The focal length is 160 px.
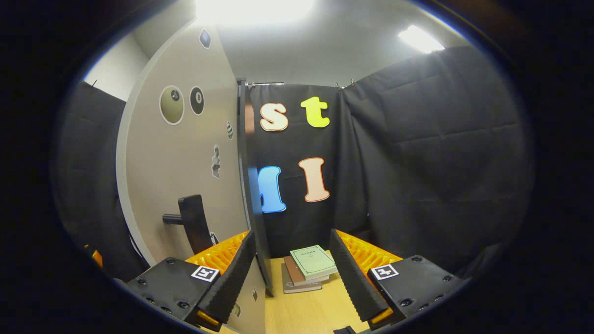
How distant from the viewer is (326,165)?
929 mm

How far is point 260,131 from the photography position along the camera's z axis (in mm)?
859

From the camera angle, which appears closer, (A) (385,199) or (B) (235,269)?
(B) (235,269)

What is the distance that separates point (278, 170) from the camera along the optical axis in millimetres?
842

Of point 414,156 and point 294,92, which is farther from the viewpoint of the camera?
point 294,92

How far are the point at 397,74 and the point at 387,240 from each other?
3.652ft

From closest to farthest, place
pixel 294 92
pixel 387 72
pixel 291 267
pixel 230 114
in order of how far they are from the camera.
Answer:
pixel 230 114 < pixel 291 267 < pixel 387 72 < pixel 294 92

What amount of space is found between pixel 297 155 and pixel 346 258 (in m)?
0.820

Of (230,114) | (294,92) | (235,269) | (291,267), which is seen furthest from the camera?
(294,92)

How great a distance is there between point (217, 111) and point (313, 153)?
27.90 inches

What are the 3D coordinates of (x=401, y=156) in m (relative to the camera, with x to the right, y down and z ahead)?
(0.551, -0.060, 0.695)

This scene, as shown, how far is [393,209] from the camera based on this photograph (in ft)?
2.324

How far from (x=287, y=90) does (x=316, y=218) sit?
97.2cm

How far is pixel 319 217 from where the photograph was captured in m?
0.876

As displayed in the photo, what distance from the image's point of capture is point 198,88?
0.179 m

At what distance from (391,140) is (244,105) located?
0.755m

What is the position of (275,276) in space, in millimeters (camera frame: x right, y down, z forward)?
(-90, 568, 548)

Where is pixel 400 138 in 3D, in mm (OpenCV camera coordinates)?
(552, -173, 694)

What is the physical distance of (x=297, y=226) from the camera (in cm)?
83.3

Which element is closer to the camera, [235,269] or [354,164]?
[235,269]

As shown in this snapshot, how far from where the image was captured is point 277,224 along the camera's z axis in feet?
2.631

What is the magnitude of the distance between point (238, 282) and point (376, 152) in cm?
91.8

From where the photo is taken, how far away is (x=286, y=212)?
2.713 feet
